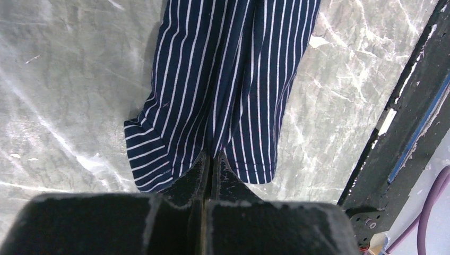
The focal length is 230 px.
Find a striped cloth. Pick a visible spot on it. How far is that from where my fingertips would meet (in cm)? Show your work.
Where the fingertips would meet: pixel (215, 156), depth ≈ 14.9 cm
Striped cloth: pixel (232, 44), depth ≈ 13.5 cm
Ahead = object depth − fingertip depth = 13.5 − 14.9 = -1.4 cm
Right of the fingertips ≈ 1.1 cm
Down from the fingertips ≈ -6.7 cm
Distance = √(ahead² + right² + down²) = √((-1.4)² + 1.1² + (-6.7)²) = 6.9 cm
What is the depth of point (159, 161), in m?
0.159
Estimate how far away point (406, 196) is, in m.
0.321
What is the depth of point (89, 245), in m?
0.030
